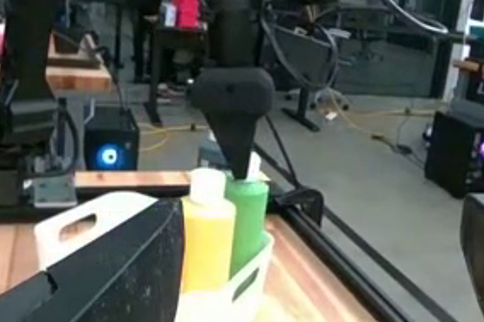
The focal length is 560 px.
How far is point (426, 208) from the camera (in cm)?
347.8
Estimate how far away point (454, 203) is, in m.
3.636
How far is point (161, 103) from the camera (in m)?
4.882
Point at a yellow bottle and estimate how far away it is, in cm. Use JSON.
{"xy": [208, 210], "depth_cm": 43.6}
